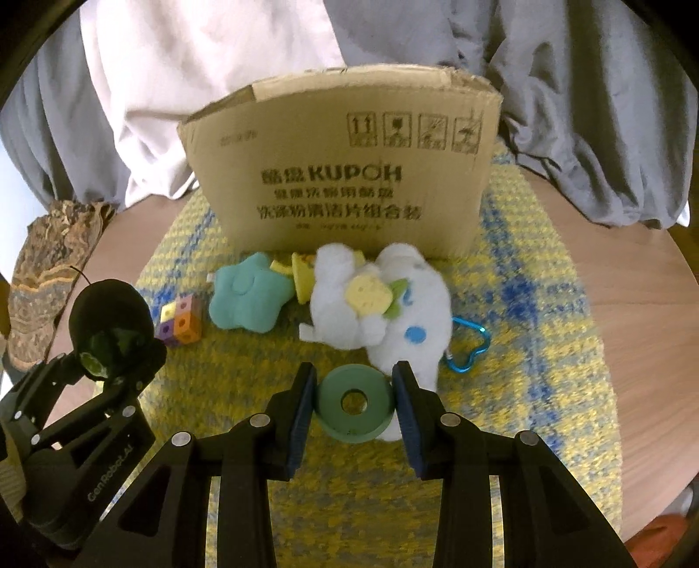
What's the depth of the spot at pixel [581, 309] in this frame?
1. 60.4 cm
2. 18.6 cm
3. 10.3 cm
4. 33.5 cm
2. 18.6 cm
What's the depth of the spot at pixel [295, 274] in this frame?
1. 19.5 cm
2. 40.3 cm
1. 19.5 cm
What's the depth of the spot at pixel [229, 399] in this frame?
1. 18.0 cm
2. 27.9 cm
1. 18.0 cm
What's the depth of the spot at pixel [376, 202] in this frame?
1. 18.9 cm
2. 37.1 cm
1. 18.9 cm
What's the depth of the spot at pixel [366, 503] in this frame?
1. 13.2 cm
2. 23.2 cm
1. 13.2 cm
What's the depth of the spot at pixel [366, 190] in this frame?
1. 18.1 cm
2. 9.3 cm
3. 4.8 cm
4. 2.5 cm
1. 18.1 cm
